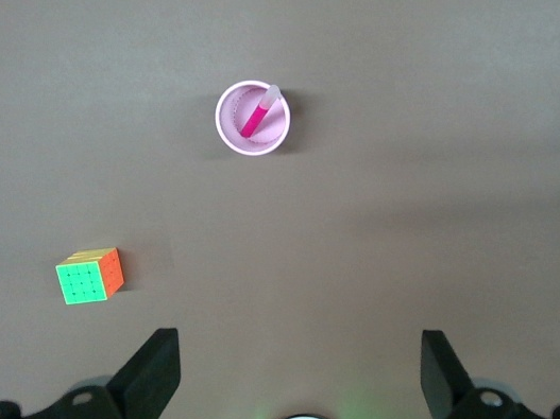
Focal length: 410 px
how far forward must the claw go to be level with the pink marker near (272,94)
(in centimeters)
33.7 centimeters
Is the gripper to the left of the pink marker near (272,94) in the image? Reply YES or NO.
NO
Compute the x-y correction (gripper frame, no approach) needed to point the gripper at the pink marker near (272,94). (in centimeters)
left: 5.4 centimeters and up: 15.7 centimeters
